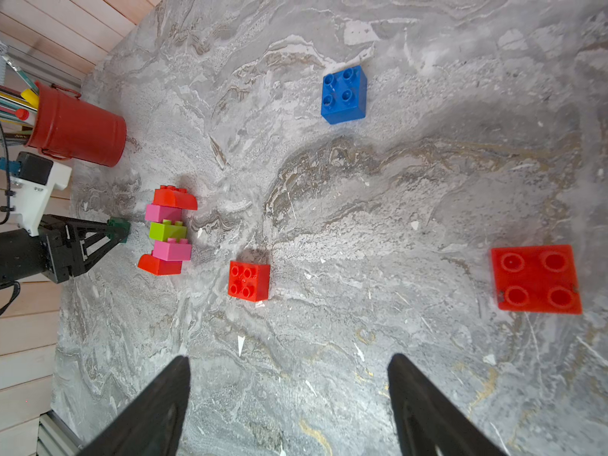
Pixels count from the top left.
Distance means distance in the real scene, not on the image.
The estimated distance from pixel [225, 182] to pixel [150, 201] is 16.8 centimetres.
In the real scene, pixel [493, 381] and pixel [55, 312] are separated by 79.0 centimetres, point to point.
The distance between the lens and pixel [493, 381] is 16.2 centimetres.
